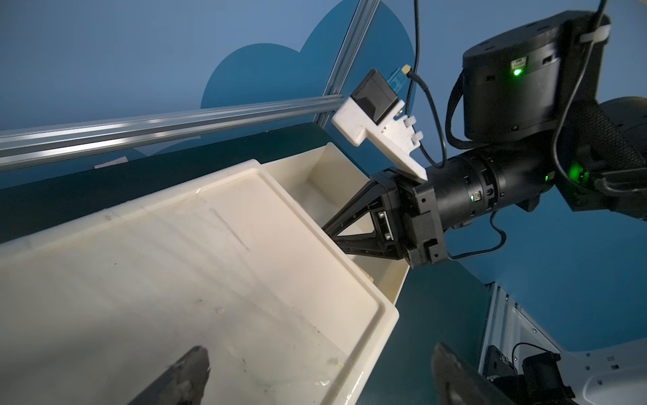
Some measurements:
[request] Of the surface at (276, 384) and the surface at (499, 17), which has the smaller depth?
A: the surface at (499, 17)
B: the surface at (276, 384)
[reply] B
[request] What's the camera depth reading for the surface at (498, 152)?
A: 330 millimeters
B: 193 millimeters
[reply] B
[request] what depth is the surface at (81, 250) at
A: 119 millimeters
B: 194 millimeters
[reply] A
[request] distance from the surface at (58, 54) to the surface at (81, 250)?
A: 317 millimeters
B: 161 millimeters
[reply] A
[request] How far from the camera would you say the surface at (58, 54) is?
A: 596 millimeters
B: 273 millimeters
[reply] B
